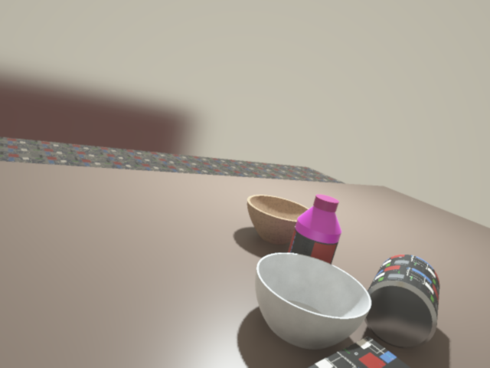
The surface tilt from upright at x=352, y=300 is 16 degrees.
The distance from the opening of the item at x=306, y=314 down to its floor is 51 mm.
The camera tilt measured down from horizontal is 14 degrees.
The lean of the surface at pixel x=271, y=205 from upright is 24 degrees.
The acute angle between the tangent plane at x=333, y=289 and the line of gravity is 20 degrees.
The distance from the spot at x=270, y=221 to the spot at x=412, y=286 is 224 mm.
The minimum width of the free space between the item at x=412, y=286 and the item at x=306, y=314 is 8 mm.
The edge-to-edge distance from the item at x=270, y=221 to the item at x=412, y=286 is 121 mm.
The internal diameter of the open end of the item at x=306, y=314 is 118 mm.
